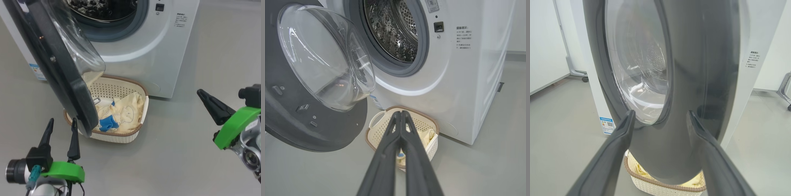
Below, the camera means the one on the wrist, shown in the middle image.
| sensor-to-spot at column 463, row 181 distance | 459 millimeters. |
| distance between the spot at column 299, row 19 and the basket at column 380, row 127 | 497 millimeters. |
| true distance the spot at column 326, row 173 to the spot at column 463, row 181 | 610 millimeters. |
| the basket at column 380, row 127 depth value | 642 millimeters. |
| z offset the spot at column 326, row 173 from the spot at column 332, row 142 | 372 millimeters. |
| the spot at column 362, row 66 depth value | 373 millimeters. |
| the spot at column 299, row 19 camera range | 248 millimeters. |
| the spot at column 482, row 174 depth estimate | 454 millimeters. |
